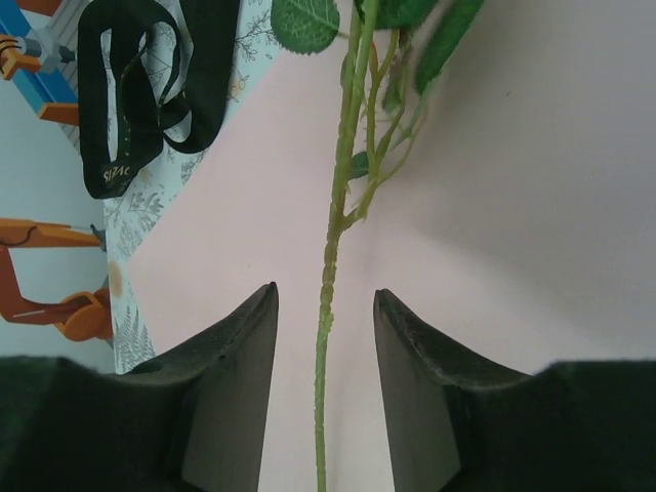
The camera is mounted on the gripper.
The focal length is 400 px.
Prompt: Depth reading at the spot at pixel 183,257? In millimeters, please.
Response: 315

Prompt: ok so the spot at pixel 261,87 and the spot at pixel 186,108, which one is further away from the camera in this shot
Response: spot at pixel 186,108

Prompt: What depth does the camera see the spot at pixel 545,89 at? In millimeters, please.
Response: 133

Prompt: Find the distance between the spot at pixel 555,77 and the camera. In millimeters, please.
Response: 130

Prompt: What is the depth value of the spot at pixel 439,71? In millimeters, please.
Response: 148

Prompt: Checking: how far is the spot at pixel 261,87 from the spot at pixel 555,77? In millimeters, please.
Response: 154

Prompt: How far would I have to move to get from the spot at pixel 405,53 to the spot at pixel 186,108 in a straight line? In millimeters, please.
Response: 174

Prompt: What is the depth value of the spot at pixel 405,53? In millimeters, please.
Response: 156

